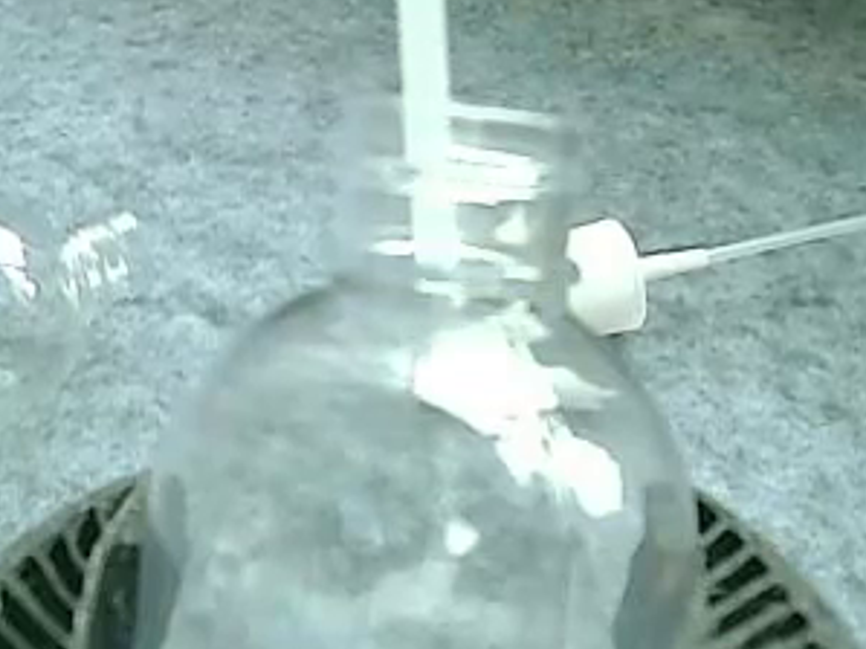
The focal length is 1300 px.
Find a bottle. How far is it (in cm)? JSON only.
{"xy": [421, 557], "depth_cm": 10.7}
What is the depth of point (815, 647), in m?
0.10
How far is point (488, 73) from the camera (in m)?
0.34
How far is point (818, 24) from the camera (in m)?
0.36
